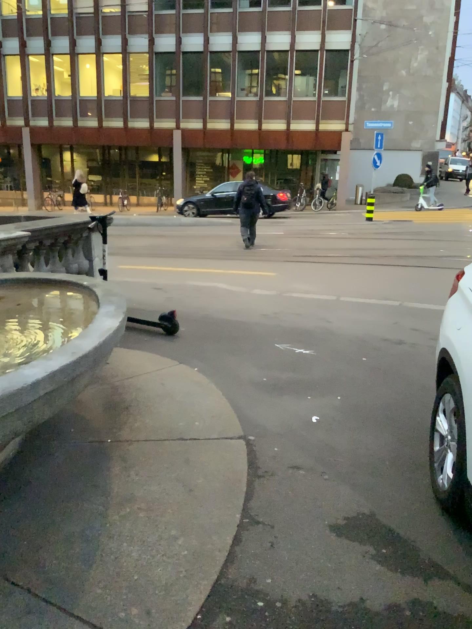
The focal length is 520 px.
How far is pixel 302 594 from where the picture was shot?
2010mm

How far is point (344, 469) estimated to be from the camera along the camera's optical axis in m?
2.88

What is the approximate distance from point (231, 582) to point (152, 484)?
0.77 m

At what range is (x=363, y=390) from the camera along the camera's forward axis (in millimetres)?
3873

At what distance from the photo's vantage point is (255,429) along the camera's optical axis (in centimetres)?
330

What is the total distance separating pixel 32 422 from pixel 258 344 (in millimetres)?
2902

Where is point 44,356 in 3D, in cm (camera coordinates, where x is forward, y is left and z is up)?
(222, 81, -21)

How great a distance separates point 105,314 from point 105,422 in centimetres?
82

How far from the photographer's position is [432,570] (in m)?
2.16

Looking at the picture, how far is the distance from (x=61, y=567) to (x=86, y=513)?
1.12ft

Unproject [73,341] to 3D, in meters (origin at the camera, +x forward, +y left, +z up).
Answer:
(2.39, 0.74, -0.15)

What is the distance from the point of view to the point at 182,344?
4.87 m

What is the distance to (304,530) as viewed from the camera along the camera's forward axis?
93.3 inches

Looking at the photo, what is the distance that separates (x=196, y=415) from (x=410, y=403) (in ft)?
4.91

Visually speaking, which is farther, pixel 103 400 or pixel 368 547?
pixel 103 400

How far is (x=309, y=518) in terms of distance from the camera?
8.07 feet

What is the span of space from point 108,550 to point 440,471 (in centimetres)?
162

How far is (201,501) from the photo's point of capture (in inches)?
101

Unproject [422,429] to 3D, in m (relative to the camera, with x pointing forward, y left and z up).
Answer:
(3.29, -1.18, -0.77)
